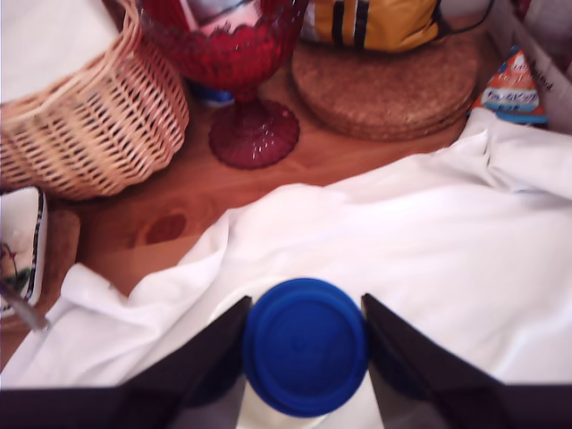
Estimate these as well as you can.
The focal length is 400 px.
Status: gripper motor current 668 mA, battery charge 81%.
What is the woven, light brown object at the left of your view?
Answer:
A wicker basket.
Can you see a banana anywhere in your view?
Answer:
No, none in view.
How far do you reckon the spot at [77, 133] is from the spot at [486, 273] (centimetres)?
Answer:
approximately 33.4 cm
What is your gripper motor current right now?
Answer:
My gripper motor current is 668 mA.
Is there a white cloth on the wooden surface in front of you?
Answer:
Yes, there is.
